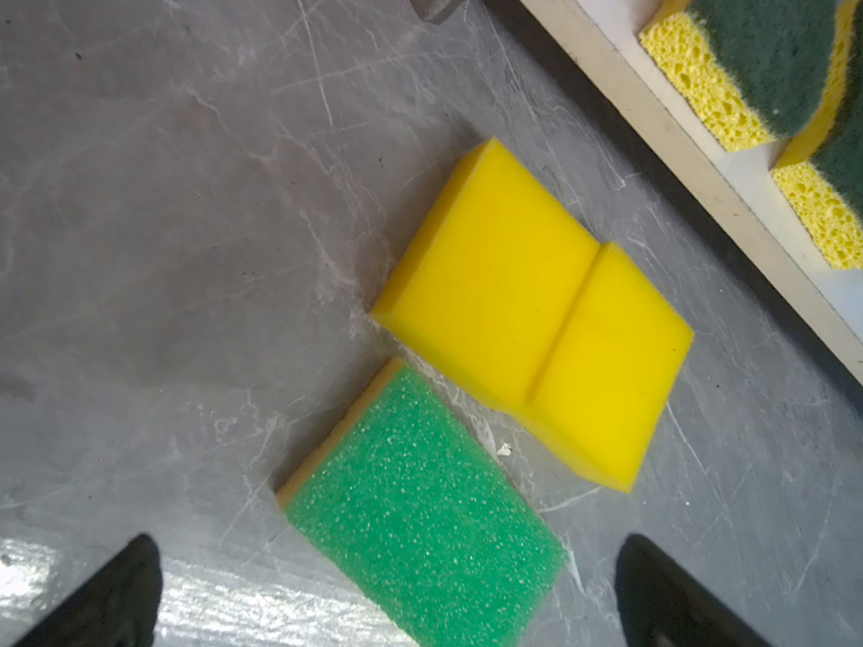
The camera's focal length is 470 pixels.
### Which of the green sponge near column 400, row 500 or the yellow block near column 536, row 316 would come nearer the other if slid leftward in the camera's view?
The yellow block.

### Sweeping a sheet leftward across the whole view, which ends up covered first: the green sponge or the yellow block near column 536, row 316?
The yellow block.

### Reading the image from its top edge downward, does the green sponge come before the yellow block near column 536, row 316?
No.

